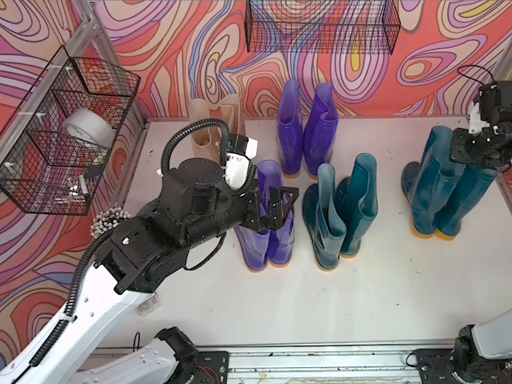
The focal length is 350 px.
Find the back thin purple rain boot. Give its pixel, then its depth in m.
(289, 123), 0.854 m
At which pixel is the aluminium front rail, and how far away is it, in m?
(262, 382), 0.742 m
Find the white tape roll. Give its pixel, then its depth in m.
(88, 125), 0.752 m
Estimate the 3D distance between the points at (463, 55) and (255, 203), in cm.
89.1
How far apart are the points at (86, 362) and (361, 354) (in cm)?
57.6
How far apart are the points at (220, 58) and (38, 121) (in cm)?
52.7
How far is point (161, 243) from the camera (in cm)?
42.5
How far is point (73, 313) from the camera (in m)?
0.395
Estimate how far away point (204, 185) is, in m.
0.437
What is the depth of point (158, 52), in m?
1.068
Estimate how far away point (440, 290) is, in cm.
86.8
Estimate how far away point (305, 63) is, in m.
1.116
